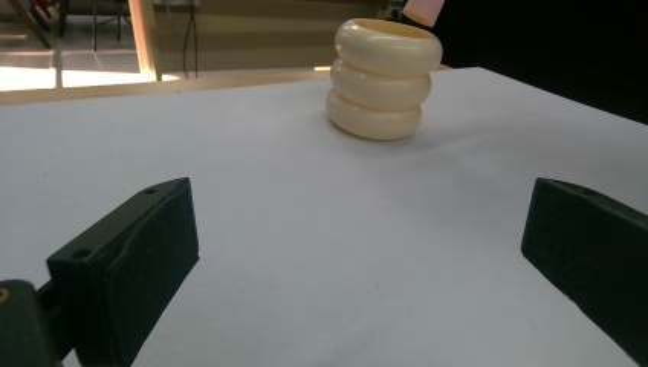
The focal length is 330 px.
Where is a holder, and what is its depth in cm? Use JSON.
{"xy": [385, 78], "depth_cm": 29.7}
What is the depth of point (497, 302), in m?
0.185
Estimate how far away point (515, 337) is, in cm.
16.7
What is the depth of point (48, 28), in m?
2.873
